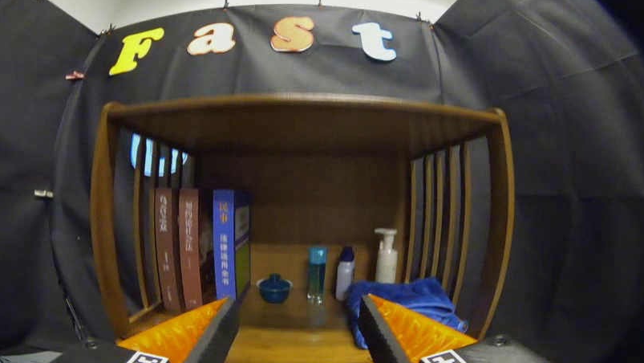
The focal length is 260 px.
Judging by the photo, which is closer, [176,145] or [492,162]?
[492,162]

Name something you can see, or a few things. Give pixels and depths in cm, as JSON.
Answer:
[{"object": "wooden cabinet", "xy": [101, 215], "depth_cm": 25.3}, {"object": "white pump bottle", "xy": [386, 257], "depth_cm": 52.9}, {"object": "small blue lidded bowl", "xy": [274, 288], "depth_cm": 48.2}, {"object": "shelf roof", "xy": [301, 111], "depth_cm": 31.8}, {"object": "teal bottle", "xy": [316, 271], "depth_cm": 51.7}, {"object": "blue cloth", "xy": [422, 295], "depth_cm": 36.7}]

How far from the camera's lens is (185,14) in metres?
1.02

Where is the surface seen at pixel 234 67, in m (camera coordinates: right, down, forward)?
(-0.355, -0.555, 0.970)

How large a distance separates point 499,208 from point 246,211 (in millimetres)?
485

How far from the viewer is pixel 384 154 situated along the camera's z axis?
621 millimetres

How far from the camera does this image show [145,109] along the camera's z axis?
27.5 cm

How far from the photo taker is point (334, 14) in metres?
1.07

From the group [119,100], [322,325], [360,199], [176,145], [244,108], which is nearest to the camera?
[244,108]

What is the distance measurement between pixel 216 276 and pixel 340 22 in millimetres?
1294

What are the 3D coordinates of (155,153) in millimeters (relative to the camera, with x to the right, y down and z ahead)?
(-312, -65, 425)

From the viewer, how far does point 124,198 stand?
0.85m

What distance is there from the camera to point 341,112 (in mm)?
321

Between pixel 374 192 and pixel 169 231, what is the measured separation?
47.6 centimetres

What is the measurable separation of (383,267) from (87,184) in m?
1.23

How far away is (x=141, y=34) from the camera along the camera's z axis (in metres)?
0.97

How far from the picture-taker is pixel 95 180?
249 mm

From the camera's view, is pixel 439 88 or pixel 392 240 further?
pixel 439 88
